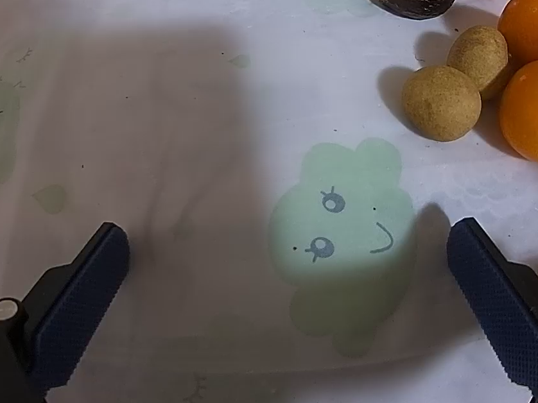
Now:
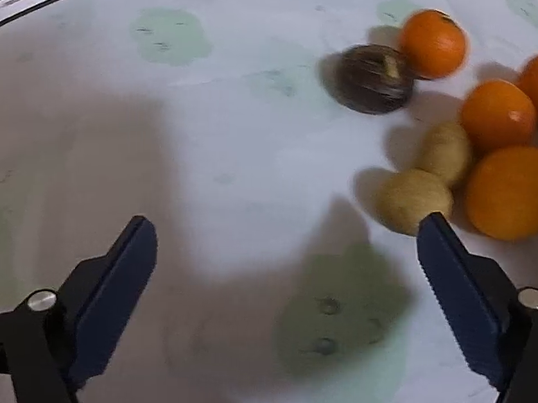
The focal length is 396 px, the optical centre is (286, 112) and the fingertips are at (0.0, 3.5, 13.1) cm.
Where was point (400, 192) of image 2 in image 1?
[427, 84]
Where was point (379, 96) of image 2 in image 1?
out of view
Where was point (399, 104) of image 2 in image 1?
[436, 10]
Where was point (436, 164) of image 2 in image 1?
[470, 65]
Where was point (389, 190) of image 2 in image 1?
[415, 82]
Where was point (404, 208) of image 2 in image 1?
[428, 101]
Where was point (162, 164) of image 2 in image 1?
[178, 45]
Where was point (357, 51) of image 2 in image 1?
out of view
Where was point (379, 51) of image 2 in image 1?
out of view
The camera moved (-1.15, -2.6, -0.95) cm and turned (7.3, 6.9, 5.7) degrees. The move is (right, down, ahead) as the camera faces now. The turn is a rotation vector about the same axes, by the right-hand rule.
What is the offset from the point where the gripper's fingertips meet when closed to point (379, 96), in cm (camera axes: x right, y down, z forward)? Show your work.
Match in image 1: out of view, so can't triangulate
Depth by eye: about 18.0 cm
Right of the camera = (x - centre x) * depth / focal length = (379 - 286) * 18.0 / 396 = 4.2 cm
Down from the camera = (y - centre y) * depth / focal length = (96 - 112) * 18.0 / 396 = -0.7 cm
Offset = (right, down, depth) - fingertips = (4.2, -0.7, 18.0) - (0.0, 3.5, 13.1) = (4.2, -4.2, 4.9) cm
Would closing now pinch that exact spot? no
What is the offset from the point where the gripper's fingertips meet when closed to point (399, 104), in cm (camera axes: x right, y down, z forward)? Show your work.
Match in image 1: (436, 10)
Lens distortion: too large to triangulate
Depth by eye: about 18.3 cm
Right of the camera: about 5.4 cm
Down from the camera: about -0.4 cm
Offset = (right, down, depth) - fingertips = (5.4, -0.4, 18.3) - (0.0, 3.5, 13.1) = (5.4, -3.9, 5.2) cm
Would closing now pinch that exact spot? no
